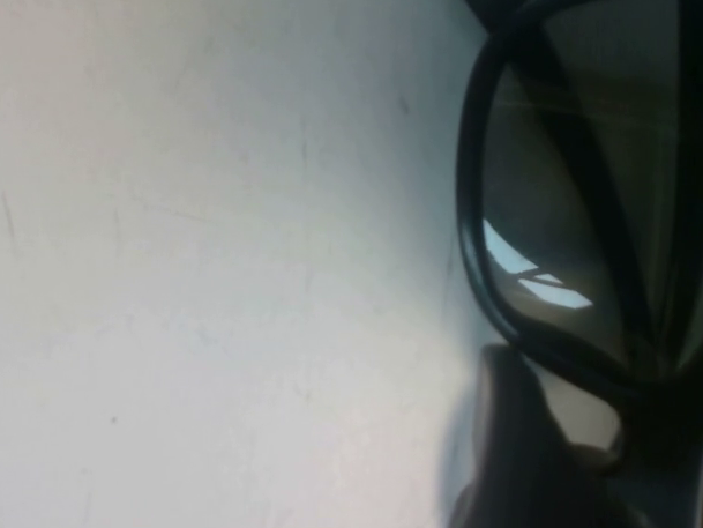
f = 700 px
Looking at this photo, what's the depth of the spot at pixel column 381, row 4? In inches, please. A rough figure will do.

5 in.

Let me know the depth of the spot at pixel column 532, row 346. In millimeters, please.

123 mm.

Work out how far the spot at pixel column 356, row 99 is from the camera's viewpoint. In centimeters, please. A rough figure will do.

12 cm.

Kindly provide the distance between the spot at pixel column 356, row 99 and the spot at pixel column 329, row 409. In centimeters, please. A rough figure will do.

6 cm.

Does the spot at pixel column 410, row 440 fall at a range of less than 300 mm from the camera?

Yes.

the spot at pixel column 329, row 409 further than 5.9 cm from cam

Yes.

